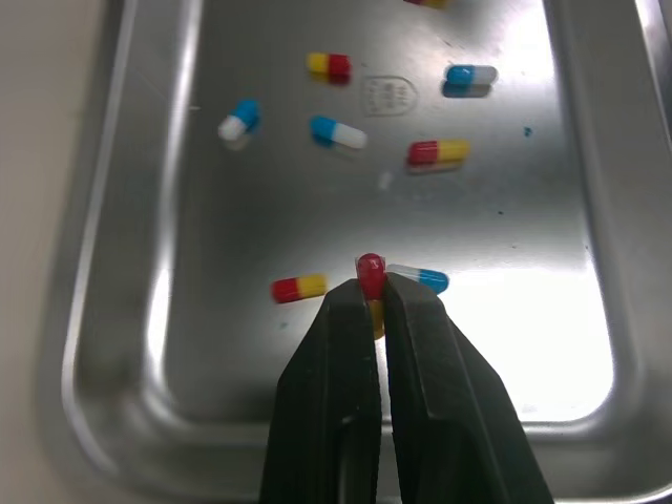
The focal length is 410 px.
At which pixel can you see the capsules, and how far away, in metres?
(328, 68), 0.171 metres

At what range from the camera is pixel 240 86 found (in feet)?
0.566

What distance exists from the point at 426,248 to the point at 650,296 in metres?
0.072

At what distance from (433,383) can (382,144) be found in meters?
0.118

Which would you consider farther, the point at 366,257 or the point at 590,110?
the point at 590,110

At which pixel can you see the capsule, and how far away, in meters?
(371, 271), 0.098 meters

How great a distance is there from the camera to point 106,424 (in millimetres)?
120

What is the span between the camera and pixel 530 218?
0.150 m

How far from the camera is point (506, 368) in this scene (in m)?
0.135

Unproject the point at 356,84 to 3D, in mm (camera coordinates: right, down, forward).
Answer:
(7, -70, 171)

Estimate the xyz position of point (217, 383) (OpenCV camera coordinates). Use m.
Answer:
(-0.040, 0.044, 0.138)

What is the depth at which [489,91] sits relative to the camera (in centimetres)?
16.7

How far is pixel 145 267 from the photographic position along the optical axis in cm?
14.6

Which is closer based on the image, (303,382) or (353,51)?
(303,382)

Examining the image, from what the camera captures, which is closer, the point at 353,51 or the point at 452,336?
the point at 452,336

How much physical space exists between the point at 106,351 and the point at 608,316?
0.164 metres

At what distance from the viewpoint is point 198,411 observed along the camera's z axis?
13.5 cm

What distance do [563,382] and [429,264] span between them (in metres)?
0.057

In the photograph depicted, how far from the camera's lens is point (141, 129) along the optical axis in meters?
0.154
